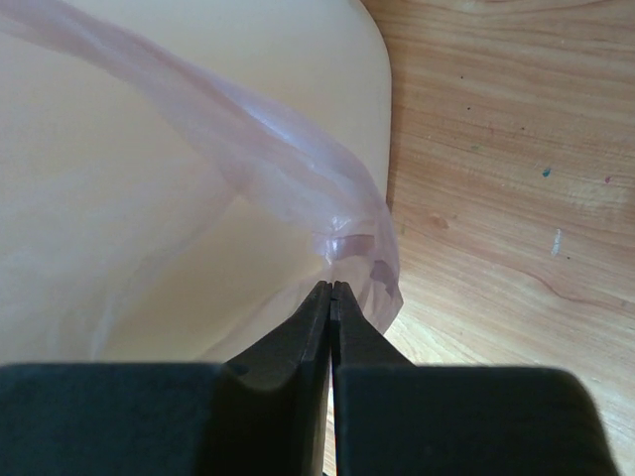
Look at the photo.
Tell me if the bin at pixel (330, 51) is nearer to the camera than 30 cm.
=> yes
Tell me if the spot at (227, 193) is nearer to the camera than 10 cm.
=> no
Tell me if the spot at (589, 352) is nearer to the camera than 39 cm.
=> yes
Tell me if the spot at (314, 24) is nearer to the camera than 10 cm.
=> no
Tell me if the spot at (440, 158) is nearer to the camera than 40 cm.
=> yes
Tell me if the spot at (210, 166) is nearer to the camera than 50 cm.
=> yes
